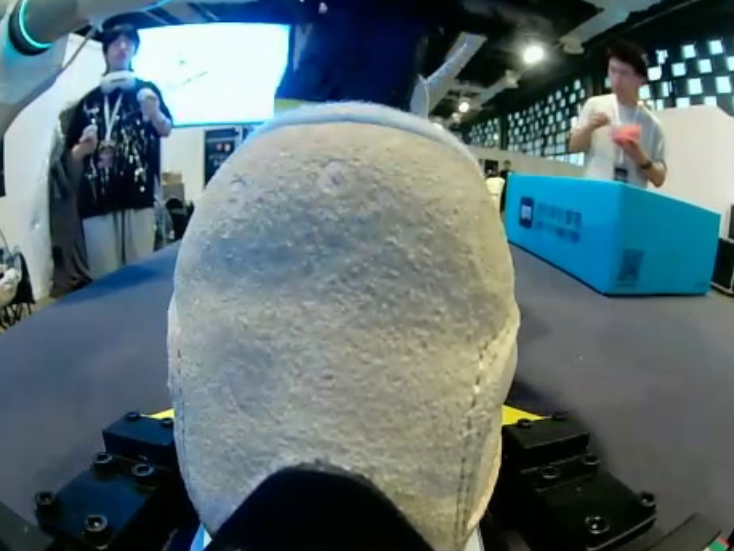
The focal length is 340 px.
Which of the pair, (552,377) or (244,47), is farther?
(244,47)

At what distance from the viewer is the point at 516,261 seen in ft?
1.626

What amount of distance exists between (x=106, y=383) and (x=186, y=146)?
411.1 centimetres

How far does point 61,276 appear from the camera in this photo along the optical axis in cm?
197.6

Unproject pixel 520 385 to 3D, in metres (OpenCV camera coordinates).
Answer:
(0.096, 0.068, 0.188)

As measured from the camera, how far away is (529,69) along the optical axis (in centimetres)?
479.8

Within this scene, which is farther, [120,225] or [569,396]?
[120,225]

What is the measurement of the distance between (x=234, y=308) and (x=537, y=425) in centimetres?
8.1

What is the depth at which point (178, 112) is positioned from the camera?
153.9 centimetres

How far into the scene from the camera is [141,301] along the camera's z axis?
0.276m

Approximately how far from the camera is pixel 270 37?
151.5 cm

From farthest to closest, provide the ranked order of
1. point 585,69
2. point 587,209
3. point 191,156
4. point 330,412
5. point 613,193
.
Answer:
point 585,69, point 191,156, point 587,209, point 613,193, point 330,412

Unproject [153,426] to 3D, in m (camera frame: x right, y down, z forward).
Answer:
(-0.058, 0.042, 0.072)

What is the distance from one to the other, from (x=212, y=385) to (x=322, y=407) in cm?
1.8

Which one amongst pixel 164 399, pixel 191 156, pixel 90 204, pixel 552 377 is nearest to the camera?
pixel 164 399

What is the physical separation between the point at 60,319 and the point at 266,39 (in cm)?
192.0

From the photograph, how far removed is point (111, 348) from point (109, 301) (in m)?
0.110

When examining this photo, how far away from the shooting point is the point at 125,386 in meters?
0.155

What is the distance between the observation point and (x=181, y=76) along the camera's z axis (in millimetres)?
1454

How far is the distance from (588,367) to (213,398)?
0.247m

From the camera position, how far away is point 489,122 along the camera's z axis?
603.0 cm

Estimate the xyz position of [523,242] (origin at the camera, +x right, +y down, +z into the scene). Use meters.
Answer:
(0.295, -0.061, 0.586)

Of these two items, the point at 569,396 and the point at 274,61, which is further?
the point at 274,61
